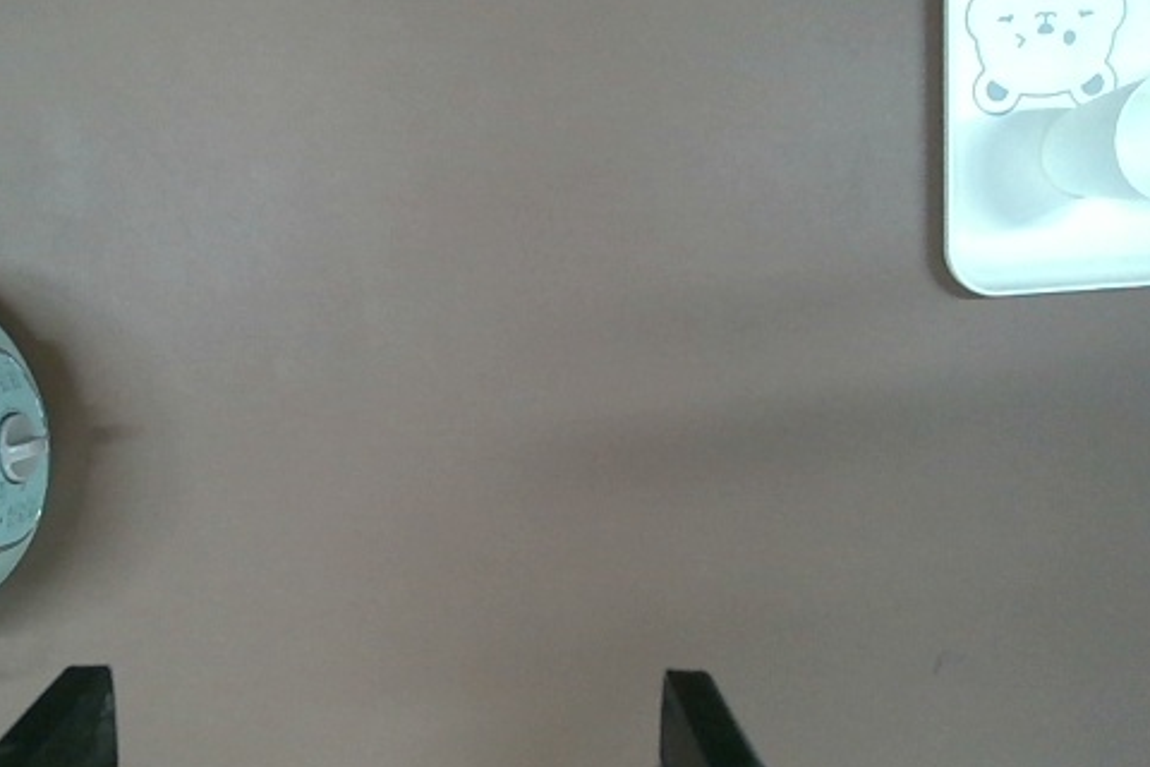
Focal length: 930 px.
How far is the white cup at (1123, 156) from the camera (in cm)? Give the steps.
Real span: about 6.4 cm
Edges: (1123, 87), (1123, 197)
Span in the image = 197 - 87 = 110 px
Distance from the camera = focal length * real span / span in the image = 930 * 6.4 / 110 = 54.1 cm
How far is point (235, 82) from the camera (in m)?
0.594
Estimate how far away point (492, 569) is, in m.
0.633
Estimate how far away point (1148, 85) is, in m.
0.525
